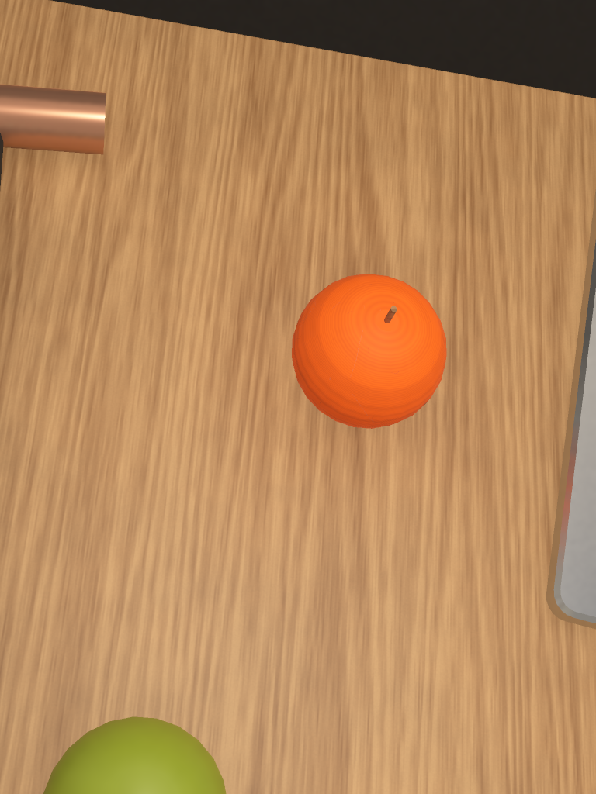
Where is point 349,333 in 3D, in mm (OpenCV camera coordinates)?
(20, -25, 431)

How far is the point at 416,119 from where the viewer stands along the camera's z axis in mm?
544

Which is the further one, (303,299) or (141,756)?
(303,299)

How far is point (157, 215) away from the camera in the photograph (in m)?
0.498

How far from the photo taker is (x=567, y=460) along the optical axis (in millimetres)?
482

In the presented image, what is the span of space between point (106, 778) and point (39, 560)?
0.104 metres

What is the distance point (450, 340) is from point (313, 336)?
0.089 m

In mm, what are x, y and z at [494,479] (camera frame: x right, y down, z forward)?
(84, 35, 481)

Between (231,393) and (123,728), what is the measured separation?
15.3cm

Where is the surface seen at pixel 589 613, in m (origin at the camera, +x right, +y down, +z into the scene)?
(0.118, 0.088, 0.453)

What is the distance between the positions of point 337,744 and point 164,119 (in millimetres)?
287

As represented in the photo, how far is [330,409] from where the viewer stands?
17.59 inches

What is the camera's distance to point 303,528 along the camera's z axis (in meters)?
0.457

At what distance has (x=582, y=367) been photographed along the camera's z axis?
0.497m

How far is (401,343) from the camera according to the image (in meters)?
0.432

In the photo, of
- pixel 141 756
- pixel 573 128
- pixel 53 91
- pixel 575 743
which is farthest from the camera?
pixel 573 128

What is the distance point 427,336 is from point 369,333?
24 mm

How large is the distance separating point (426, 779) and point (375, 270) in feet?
0.719

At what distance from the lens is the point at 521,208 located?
21.11 inches

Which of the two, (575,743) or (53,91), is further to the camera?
(53,91)

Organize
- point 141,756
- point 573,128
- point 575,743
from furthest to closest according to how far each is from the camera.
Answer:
point 573,128 → point 575,743 → point 141,756

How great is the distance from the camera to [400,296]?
44.0 centimetres

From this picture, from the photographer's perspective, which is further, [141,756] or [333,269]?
[333,269]
